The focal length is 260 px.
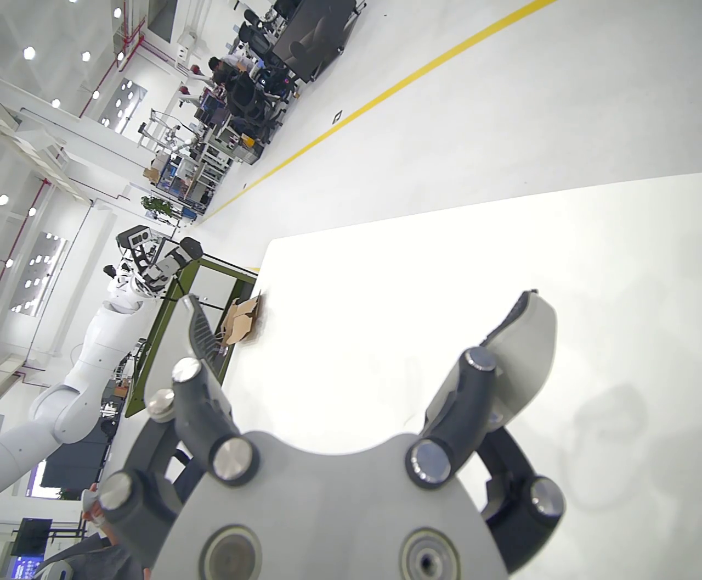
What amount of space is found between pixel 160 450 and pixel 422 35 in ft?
8.363

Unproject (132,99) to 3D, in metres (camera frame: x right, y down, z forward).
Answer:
(-4.533, -3.846, 5.223)

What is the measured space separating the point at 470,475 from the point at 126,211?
7400 millimetres

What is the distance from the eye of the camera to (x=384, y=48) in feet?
6.952

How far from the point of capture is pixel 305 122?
2888mm

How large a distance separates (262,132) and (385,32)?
206.3 centimetres

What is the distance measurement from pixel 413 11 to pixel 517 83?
64.45 inches

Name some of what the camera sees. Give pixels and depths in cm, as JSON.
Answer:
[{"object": "green-framed rack", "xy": [225, 271], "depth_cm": 110.2}]

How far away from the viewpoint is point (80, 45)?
4.125 metres

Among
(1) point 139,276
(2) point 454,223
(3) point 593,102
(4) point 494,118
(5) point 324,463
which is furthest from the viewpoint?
(4) point 494,118

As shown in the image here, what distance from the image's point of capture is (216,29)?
15.225ft

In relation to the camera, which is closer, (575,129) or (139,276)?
(139,276)

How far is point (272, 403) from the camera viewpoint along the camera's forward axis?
0.559 m

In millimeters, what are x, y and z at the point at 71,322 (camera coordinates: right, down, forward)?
(-5317, 890, 4719)

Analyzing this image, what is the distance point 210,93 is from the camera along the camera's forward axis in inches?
131.52

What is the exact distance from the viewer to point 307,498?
5.1cm

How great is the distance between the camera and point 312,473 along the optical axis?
5.6cm

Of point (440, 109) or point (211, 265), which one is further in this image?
point (440, 109)
